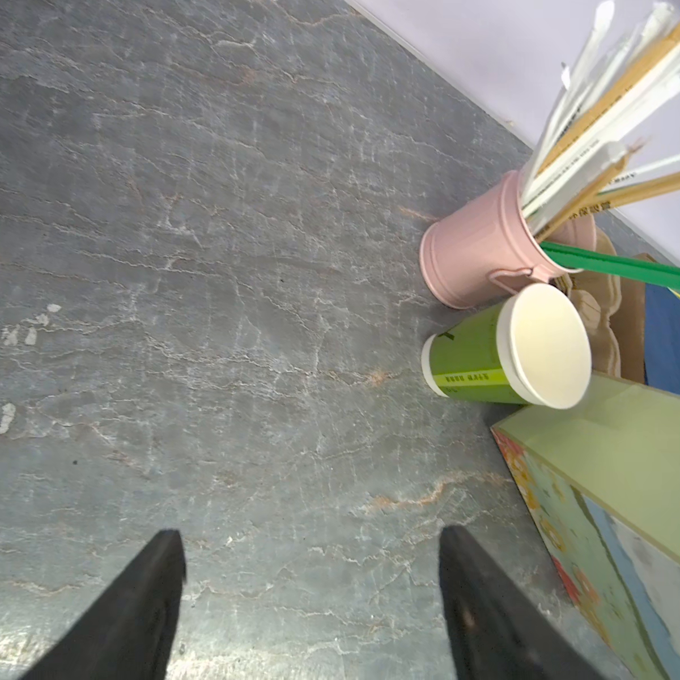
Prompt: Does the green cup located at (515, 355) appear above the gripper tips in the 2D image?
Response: yes

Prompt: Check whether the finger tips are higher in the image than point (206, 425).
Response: no

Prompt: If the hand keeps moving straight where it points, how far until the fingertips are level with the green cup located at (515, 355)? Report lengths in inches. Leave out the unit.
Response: 6.7

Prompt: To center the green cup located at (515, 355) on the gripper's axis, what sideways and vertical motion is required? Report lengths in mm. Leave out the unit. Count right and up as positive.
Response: 149, -43

